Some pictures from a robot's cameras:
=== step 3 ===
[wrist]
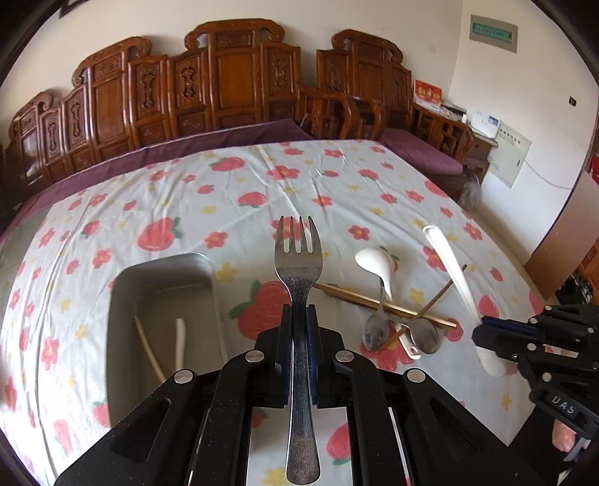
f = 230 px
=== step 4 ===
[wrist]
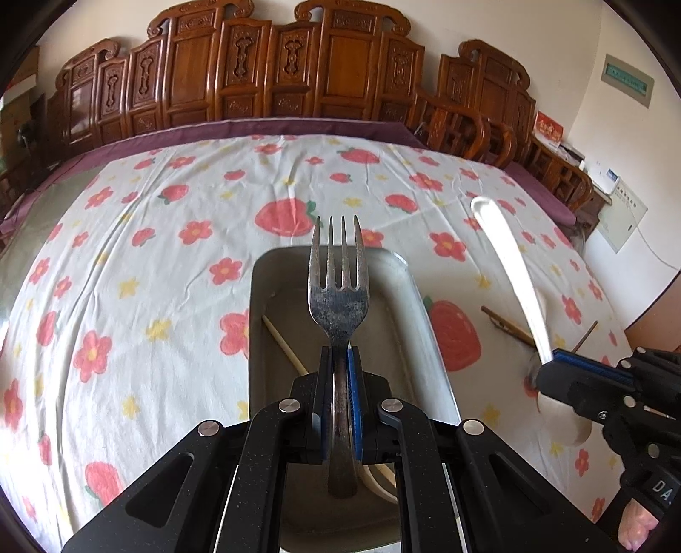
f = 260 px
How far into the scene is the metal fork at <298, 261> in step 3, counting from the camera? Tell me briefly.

0.133 meters from the camera.

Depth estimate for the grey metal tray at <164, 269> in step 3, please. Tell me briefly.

Estimated at 0.229 meters.

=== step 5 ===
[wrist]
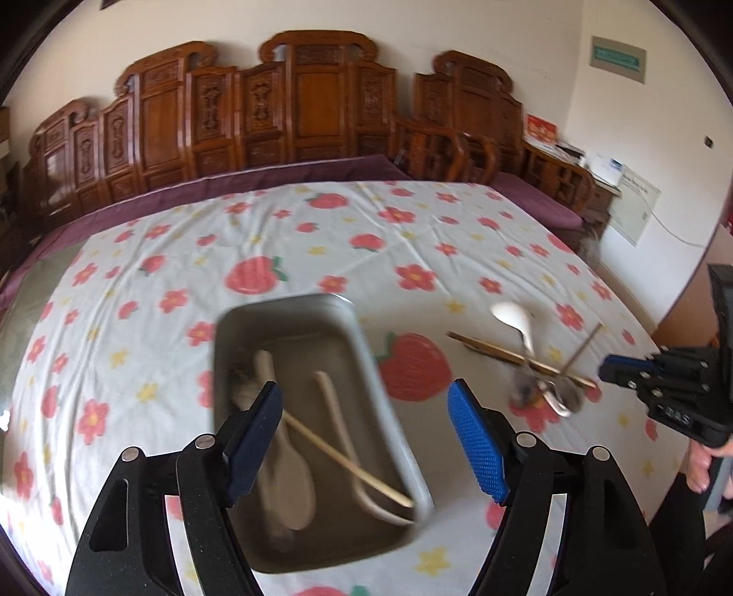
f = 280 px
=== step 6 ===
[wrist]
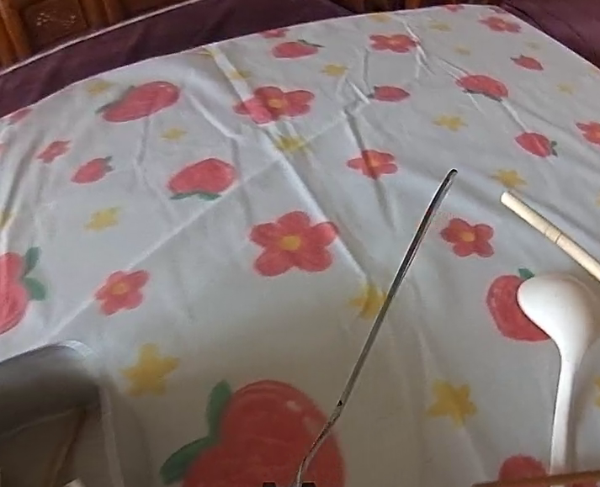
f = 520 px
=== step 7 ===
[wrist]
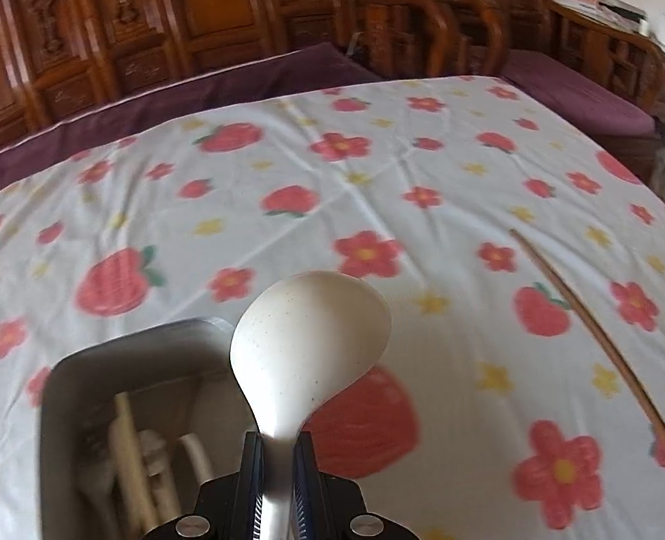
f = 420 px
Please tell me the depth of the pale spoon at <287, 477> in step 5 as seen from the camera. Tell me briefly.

Approximately 0.172 meters.

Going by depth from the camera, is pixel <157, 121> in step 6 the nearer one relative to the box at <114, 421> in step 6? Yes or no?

no

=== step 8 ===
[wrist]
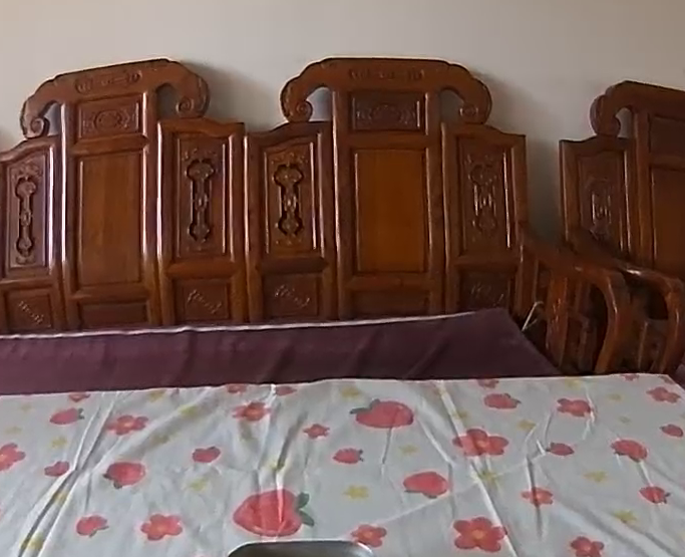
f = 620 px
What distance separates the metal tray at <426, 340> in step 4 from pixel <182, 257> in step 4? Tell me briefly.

Close to 0.252 meters.

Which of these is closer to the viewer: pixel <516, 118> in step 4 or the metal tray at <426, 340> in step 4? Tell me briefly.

Looks like the metal tray at <426, 340> in step 4.

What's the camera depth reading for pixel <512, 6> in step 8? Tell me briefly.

Depth: 1.488 meters.

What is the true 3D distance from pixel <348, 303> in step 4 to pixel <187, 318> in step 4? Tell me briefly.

Approximately 0.167 meters.

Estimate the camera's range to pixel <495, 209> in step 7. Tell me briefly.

About 0.378 meters from the camera.

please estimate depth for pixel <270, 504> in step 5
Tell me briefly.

It's about 0.164 meters away.

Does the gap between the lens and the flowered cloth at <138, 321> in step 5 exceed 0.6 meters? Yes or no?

no

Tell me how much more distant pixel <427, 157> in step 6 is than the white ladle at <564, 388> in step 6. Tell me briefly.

About 0.148 meters.

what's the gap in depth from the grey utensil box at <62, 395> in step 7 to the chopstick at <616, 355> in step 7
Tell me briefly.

About 0.062 meters.

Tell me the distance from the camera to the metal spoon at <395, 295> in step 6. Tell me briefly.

That's 0.286 meters.

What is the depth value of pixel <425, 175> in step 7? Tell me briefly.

Its depth is about 0.417 meters.

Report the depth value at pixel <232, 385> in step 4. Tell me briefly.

Around 0.178 meters.

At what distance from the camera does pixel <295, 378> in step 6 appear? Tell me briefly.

The depth is 0.252 meters.

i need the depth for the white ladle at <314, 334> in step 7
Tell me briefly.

0.118 meters from the camera.

